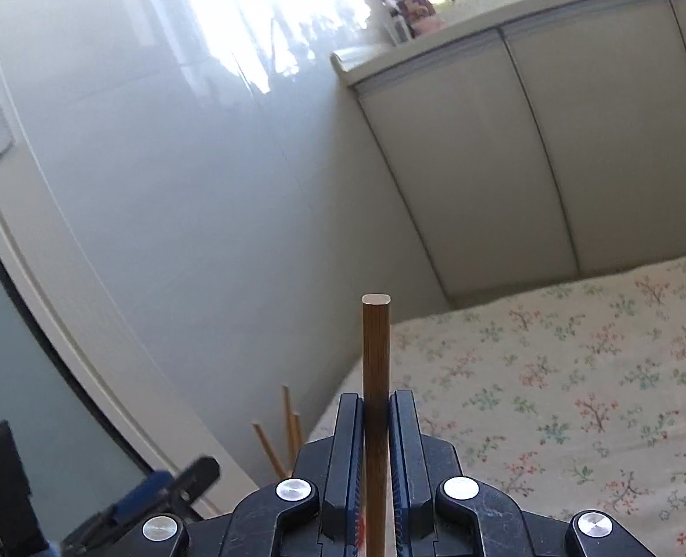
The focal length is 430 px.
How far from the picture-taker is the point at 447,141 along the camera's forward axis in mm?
966

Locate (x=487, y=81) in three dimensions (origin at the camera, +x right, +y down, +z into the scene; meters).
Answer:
(0.309, -0.438, 0.846)

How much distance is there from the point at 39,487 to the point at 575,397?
55.7 centimetres

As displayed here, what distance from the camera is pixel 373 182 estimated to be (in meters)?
1.01

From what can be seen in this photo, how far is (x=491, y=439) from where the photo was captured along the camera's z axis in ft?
1.44

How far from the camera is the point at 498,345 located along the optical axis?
0.57m

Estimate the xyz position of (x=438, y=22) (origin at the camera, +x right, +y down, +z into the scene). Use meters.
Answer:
(0.298, -0.849, 1.228)

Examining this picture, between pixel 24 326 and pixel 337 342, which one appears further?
pixel 337 342

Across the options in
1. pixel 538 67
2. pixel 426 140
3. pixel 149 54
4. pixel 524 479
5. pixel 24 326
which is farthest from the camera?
pixel 426 140

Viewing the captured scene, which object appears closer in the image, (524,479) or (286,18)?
(524,479)

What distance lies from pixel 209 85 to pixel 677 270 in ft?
2.58

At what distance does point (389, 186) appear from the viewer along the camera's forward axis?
106.6 cm

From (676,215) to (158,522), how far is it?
1089 mm

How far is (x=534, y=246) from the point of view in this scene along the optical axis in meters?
1.00

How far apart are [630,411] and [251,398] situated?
1.702 feet

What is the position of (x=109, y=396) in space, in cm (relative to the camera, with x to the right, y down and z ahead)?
(-21.9, 10.7, 35.0)

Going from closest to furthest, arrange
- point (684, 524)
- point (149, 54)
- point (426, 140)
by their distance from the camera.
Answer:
point (684, 524) → point (149, 54) → point (426, 140)

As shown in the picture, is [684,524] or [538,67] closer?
[684,524]

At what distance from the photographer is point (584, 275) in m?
0.97

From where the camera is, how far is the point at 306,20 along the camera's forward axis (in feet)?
2.97

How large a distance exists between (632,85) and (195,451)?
3.273 feet

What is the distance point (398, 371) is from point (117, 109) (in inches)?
22.15

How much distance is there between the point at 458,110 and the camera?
2.996ft
